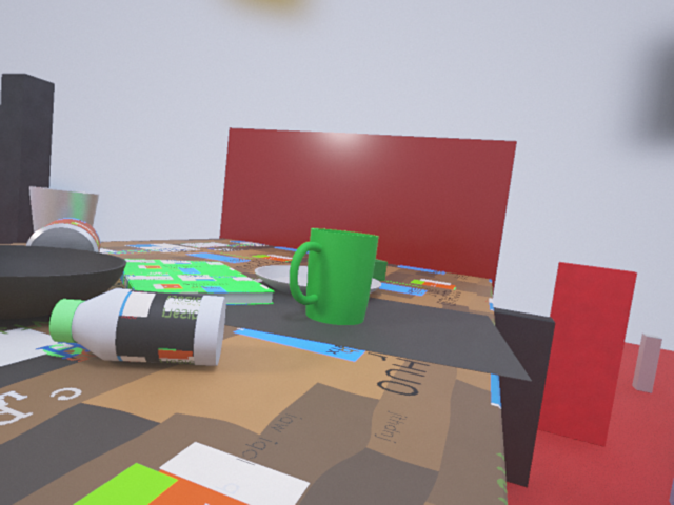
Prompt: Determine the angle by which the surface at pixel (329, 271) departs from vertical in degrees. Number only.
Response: 2

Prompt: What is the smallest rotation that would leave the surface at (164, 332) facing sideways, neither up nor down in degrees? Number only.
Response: 9

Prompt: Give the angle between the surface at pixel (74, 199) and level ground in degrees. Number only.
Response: 83

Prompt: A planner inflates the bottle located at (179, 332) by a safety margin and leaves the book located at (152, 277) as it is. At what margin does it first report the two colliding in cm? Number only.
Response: 12.1

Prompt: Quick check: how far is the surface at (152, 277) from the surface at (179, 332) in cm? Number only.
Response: 27.3

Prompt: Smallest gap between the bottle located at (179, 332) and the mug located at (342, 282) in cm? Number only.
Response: 10.8

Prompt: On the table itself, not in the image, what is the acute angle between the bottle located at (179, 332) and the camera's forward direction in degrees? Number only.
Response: 80

